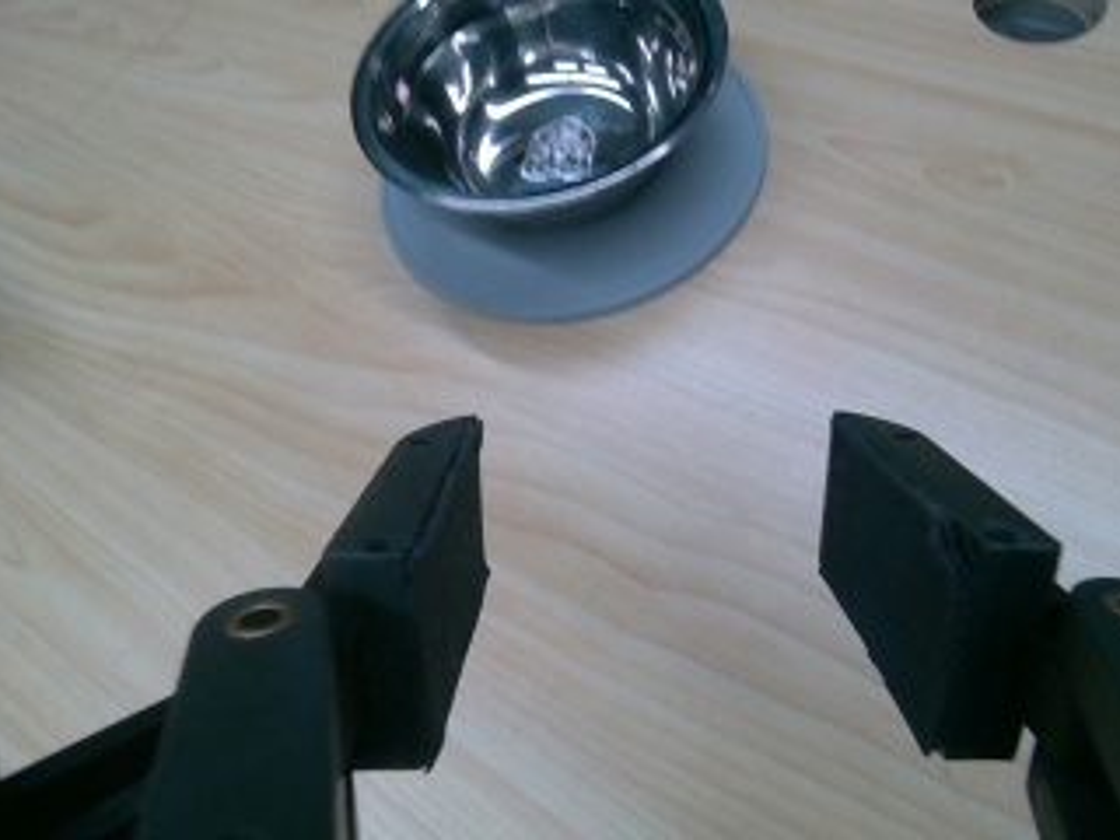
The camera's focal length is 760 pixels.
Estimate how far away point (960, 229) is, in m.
0.272
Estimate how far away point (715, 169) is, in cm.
29.6
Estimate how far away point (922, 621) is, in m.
0.078
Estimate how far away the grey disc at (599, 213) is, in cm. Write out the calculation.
True size ~ 14.3 cm
Edge pixels: (417, 275), (765, 158)
Size in the image = sqrt((765 - 417)**2 + (275 - 158)**2) = 367 px
Depth = focal length * true size / size in the image = 760 * 14.3 / 367 = 29.6 cm
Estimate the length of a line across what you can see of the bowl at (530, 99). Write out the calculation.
True size ~ 12.6 cm
Edge pixels: (351, 110), (701, 110)
Size in the image = 701 - 351 = 350 px
